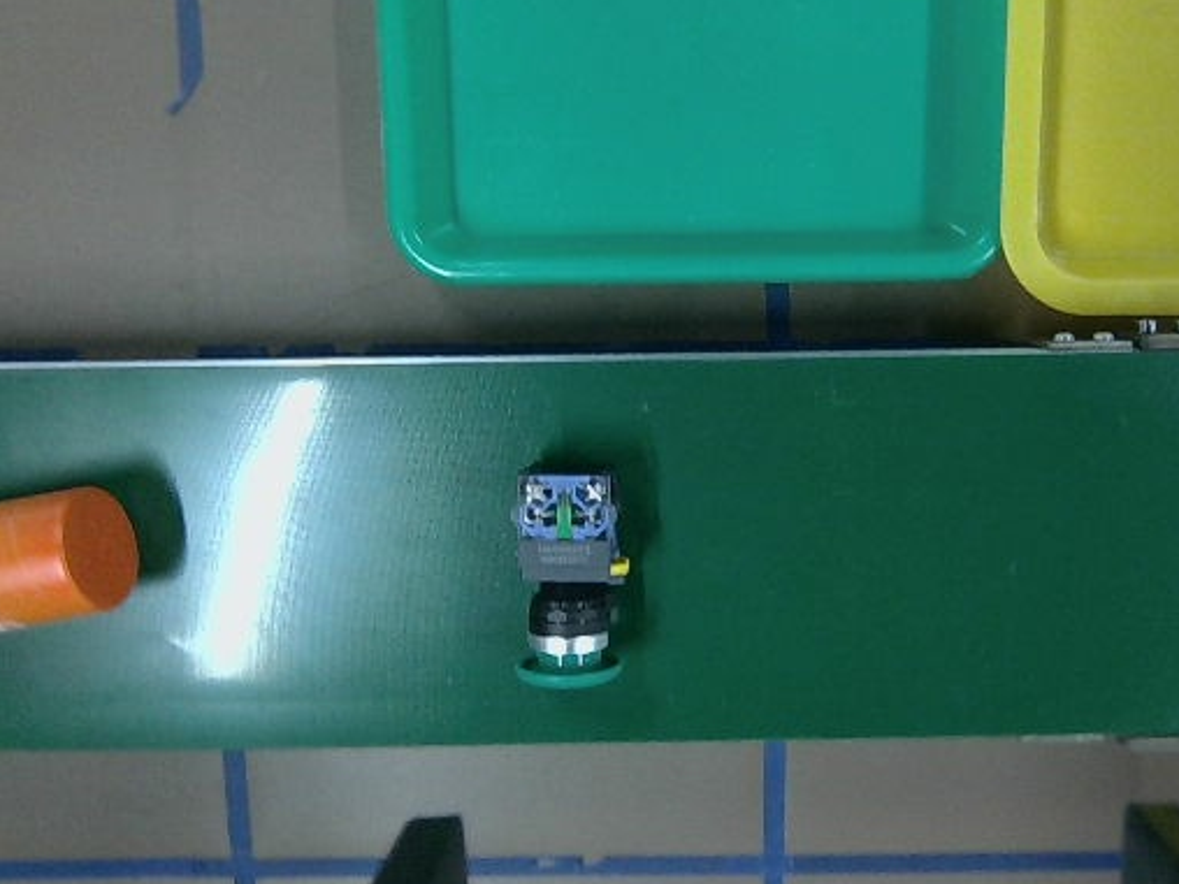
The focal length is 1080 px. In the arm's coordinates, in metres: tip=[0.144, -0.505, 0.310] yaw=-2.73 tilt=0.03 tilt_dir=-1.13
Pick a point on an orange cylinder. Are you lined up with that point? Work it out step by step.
Orange cylinder: at (49, 555)
Where the gripper would land: (742, 544)
Gap right in the picture ≈ -0.245 m
Gap up in the picture ≈ 0.006 m
Picture right, in the arm's axes = (cos(yaw), sin(yaw)) = (cos(-2.73), sin(-2.73)) = (-0.916, -0.400)
Picture up, in the arm's axes = (-sin(yaw), cos(yaw)) = (0.400, -0.916)
Move = gap right · picture right + gap up · picture up = -0.245 · (-0.916, -0.400) + 0.006 · (0.400, -0.916) = (0.227, 0.093) m
Target = tip + move = (0.144, -0.505) + (0.227, 0.093) = (0.371, -0.412) m
Distance to move = √(0.227² + 0.093²) = 0.245 m
Lined up (within 0.02 m)? 0.245 ≥ 0.02, so no
